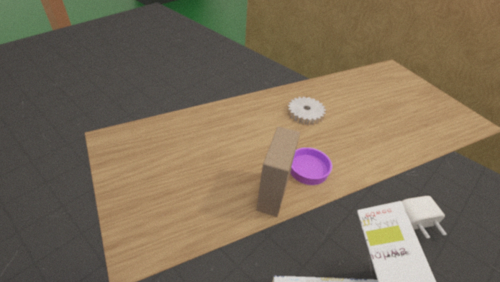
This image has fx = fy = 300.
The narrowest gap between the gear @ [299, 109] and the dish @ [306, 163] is 59 mm.
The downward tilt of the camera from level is 43 degrees.
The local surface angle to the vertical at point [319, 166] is 90 degrees.
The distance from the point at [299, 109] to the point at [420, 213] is 202 mm.
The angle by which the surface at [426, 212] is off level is 0 degrees.
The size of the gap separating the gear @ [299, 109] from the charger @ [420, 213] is 154 mm.
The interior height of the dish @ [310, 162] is 10 mm.
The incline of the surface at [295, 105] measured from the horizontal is 1 degree.
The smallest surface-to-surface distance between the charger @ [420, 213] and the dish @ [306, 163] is 77 mm.
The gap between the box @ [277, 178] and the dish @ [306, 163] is 6 mm.
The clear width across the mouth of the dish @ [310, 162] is 47 mm.
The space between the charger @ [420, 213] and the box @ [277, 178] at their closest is 118 mm.
